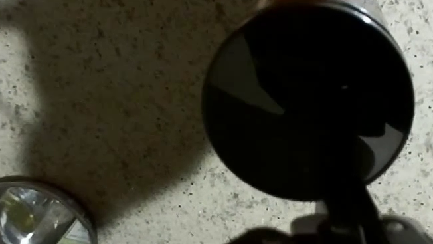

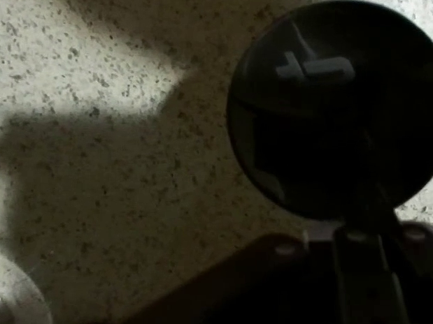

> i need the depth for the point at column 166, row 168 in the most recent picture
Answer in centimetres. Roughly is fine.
42 cm
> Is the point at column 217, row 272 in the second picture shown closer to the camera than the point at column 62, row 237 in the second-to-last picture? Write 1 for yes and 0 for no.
1
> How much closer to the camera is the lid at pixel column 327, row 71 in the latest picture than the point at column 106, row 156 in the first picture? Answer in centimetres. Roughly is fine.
30 cm
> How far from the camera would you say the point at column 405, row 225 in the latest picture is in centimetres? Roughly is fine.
13 cm
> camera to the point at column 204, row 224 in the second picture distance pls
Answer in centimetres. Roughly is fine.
43 cm
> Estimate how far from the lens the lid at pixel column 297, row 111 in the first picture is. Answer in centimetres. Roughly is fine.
17 cm
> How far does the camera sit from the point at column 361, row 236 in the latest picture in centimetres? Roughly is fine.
12 cm
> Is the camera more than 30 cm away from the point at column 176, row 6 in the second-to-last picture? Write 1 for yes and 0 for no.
1
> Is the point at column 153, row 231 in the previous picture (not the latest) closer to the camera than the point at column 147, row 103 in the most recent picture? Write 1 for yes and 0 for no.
0
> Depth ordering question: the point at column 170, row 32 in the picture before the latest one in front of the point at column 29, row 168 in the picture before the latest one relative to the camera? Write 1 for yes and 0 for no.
1
